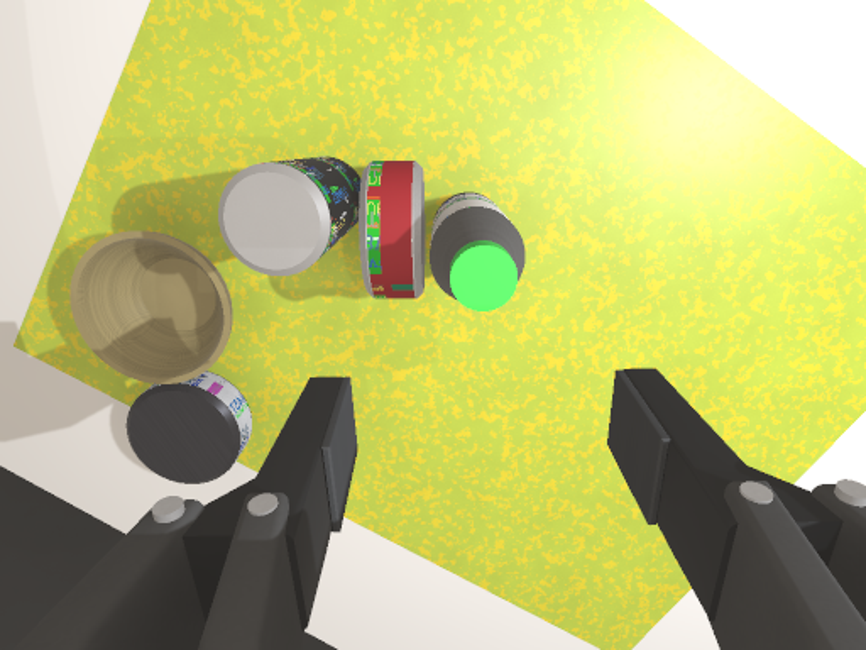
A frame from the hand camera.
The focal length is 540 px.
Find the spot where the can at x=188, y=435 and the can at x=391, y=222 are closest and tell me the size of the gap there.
14.3 cm
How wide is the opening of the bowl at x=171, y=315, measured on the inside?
9.7 cm
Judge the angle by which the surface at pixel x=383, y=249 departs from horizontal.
6°
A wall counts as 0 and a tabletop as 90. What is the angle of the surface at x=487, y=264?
90°
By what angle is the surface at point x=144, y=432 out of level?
0°
